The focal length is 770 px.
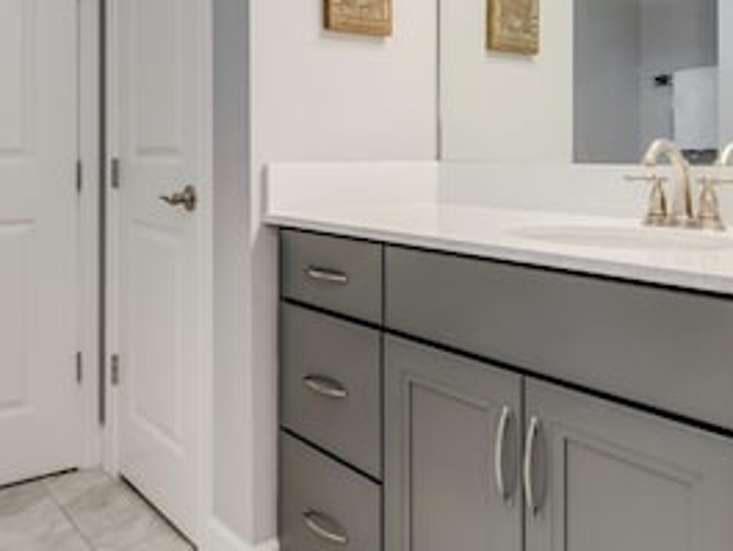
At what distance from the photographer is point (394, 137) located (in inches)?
73.5

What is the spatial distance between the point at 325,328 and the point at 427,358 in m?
0.29

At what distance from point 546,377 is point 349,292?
0.47 m

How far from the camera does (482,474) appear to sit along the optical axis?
1.24 metres

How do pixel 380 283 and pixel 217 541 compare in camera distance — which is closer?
pixel 380 283

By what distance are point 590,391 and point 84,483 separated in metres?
1.76

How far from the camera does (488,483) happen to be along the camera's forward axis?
1.23m

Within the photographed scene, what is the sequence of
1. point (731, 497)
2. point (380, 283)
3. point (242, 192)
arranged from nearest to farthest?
1. point (731, 497)
2. point (380, 283)
3. point (242, 192)

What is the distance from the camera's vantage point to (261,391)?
1712 millimetres

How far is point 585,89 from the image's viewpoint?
5.64 feet

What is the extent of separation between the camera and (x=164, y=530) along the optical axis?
2.07 meters

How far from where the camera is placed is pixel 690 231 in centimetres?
141

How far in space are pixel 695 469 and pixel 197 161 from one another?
1.25 metres

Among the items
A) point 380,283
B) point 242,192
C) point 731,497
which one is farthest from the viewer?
point 242,192

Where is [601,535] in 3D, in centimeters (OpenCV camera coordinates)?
(30, 33, 107)

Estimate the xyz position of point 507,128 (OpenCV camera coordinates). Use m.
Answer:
(0.34, -0.36, 1.84)

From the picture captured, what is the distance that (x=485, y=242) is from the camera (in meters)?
1.20

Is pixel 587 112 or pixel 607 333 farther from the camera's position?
pixel 587 112

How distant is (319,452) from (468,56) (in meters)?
1.01

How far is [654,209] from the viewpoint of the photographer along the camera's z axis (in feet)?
4.80

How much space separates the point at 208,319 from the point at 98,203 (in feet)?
2.45

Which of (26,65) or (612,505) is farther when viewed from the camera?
(26,65)

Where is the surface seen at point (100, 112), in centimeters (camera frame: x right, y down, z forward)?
(-82, -51, 228)
